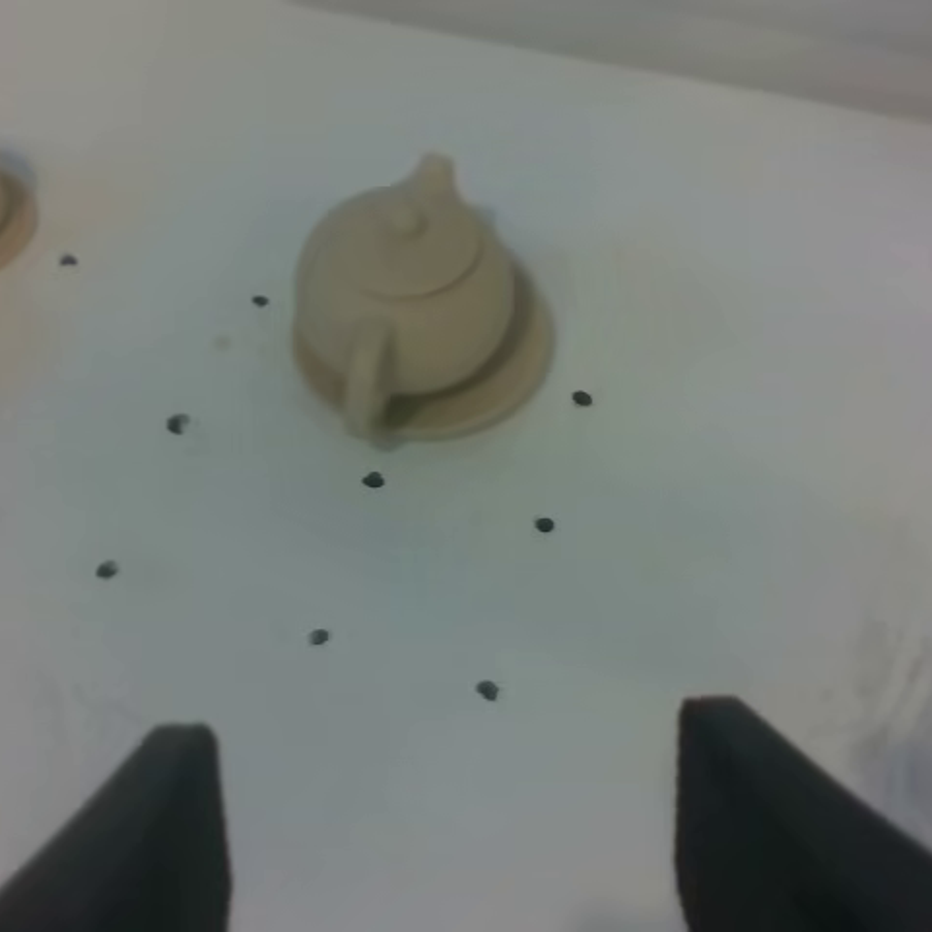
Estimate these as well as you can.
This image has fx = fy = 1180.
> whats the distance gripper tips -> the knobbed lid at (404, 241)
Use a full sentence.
From the end effector fingertips to the knobbed lid at (404, 241) it is 0.344 metres.
